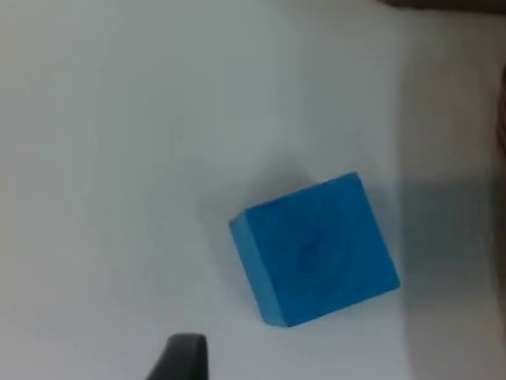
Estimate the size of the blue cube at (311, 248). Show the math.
Real size ≈ 4.8 cm
Opposite edges: (291, 193), (335, 310)
Size in the image = sqrt((335 - 291)^2 + (310 - 193)^2) = 125 px
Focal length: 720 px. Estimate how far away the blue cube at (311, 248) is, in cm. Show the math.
Depth = focal length * real size / size in the image = 720 * 4.8 / 125 = 27.6 cm
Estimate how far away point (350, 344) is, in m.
0.32
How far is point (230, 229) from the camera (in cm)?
32.2
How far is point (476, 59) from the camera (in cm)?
35.8
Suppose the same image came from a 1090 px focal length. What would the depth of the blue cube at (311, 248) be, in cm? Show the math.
Depth = focal length * real size / size in the image = 1090 * 4.8 / 125 = 41.9 cm
